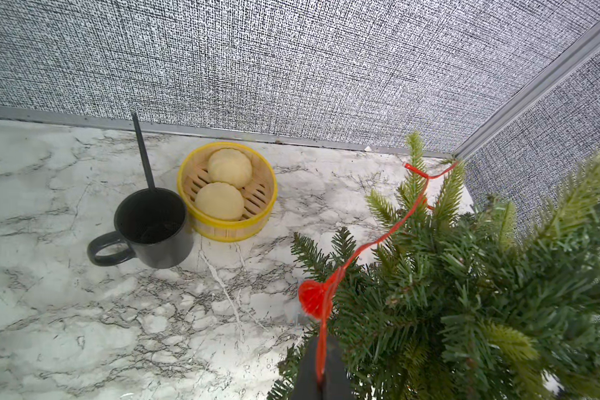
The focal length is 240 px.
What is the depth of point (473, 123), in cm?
73.1
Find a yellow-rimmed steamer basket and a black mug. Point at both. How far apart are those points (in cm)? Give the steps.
Yellow-rimmed steamer basket: at (258, 192), depth ~ 45.8 cm
Black mug: at (153, 227), depth ~ 36.5 cm
Gap across the image ~ 14.9 cm
Depth gap = 45.8 - 36.5 = 9.3 cm
Total distance = sqrt(gap across the image**2 + depth gap**2) = sqrt(14.9**2 + 9.3**2) = 17.6 cm
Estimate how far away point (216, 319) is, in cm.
36.9
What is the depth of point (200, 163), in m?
0.430
